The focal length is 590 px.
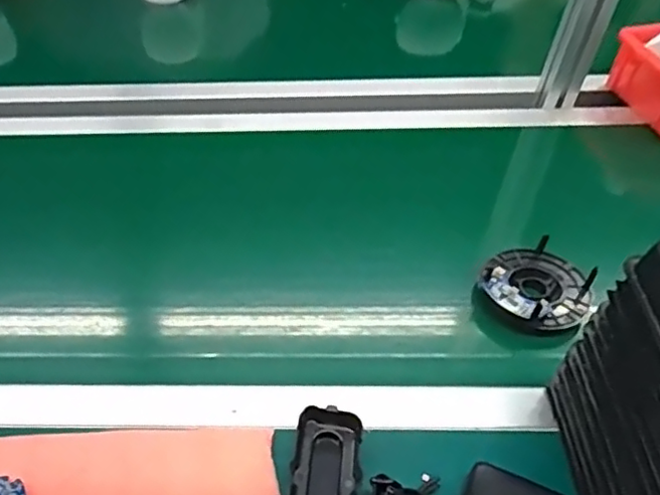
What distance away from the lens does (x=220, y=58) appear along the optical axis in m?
1.341

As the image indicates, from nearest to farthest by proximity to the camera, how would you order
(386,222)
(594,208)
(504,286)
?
(504,286)
(594,208)
(386,222)

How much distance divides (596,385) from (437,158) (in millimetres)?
580

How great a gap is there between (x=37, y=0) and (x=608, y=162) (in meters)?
1.060

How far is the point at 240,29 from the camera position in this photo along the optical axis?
4.436 ft

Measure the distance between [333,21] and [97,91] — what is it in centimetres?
58.1

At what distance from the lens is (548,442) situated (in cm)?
50.5

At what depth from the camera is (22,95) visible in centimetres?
88.0

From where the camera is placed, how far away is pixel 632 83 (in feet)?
2.889

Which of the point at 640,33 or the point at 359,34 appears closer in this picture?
the point at 640,33

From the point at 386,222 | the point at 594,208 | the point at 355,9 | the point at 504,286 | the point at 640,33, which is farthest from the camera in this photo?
the point at 355,9

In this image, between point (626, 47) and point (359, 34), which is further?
point (359, 34)

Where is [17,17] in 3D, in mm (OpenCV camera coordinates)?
(-617, -450, 1155)

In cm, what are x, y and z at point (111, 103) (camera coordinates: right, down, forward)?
(-33.0, -21.4, 88.2)

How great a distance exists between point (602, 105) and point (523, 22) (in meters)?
0.895

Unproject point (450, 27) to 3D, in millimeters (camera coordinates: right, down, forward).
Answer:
(213, -400, 1206)

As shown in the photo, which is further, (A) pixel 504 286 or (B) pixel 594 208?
(B) pixel 594 208

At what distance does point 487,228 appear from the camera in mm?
1061

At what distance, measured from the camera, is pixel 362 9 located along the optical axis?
1257 millimetres

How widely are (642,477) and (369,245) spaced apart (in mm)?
786

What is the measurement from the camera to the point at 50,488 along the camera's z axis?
421 mm

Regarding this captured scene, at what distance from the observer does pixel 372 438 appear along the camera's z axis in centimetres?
49.0

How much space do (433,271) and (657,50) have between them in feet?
1.567
